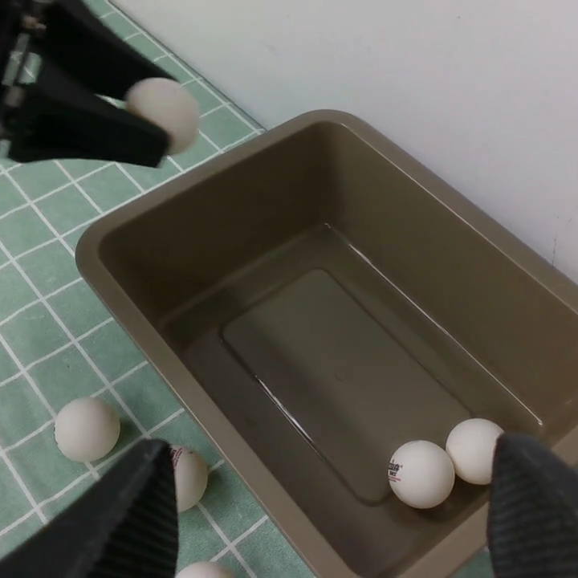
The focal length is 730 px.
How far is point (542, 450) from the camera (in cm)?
10.9
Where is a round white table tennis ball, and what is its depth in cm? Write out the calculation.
Pixel: (421, 476)
Edges: (421, 441), (421, 508)
Apparent size = 508 - 441 = 67 px
Actual size ~ 3.9 cm
Depth = focal length * actual size / apparent size = 730 * 3.9 / 67 = 42.5 cm
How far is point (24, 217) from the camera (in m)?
0.591
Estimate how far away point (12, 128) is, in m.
0.306
